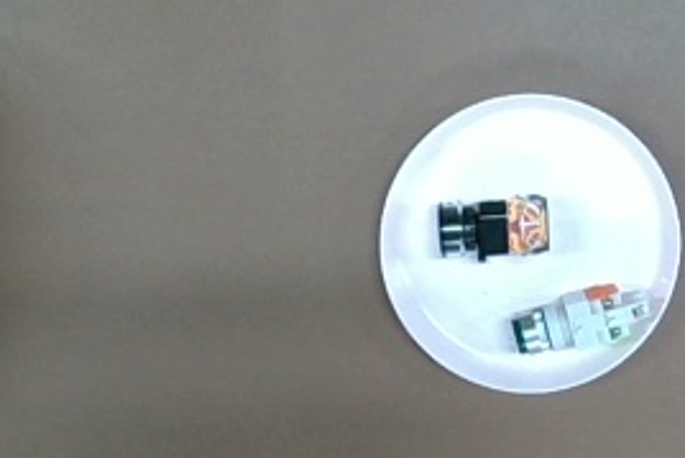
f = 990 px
Q1. Give your best guess for how wide the plate @ 535,144 is. I need it in cm. Number only.
A1. 18.7

Q2. how far away is the plate @ 535,144 from the camera in this shot
I need it in cm. Number only.
A2. 61.4

Q3. what is distance of the switch @ 494,226 to the camera
I need it in cm. Number only.
A3. 61.8

